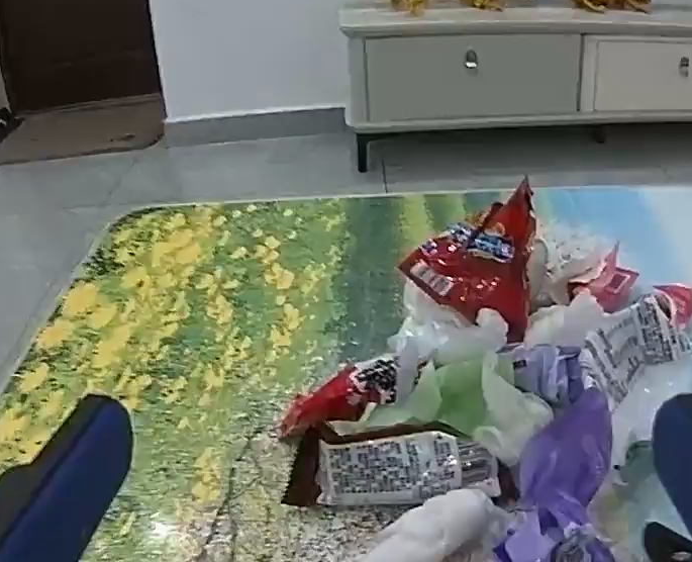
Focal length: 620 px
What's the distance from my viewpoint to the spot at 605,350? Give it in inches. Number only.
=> 12.1
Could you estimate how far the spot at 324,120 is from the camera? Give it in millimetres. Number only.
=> 1909
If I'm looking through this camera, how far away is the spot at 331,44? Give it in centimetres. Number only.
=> 178.4
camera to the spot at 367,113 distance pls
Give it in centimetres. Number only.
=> 159.7
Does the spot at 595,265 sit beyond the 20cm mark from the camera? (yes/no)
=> yes
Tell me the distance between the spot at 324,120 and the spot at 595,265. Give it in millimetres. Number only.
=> 1599
